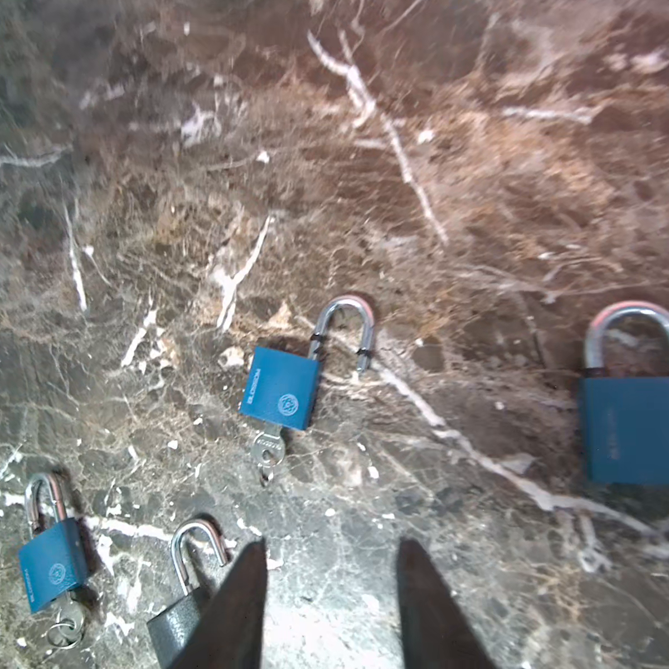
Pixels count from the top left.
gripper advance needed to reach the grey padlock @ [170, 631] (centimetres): 5
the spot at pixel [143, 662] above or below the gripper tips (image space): below
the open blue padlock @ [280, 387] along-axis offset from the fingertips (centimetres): 10
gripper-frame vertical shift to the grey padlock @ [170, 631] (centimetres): down 12
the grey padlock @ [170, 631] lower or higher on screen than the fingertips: lower
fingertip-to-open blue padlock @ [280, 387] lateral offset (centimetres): left 2
